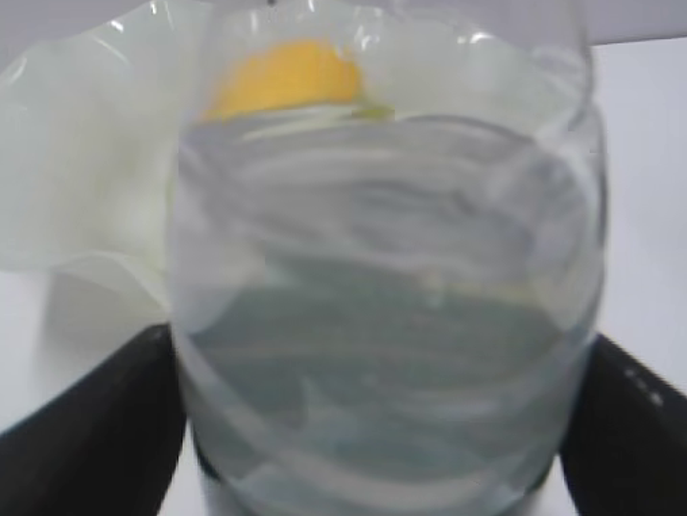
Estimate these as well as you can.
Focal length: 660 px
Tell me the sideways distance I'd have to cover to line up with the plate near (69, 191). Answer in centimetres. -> 10.0 centimetres left
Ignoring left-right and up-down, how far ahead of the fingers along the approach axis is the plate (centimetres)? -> Roughly 11.4 centimetres
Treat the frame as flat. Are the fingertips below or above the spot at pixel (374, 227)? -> Below
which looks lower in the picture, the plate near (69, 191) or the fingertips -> The fingertips
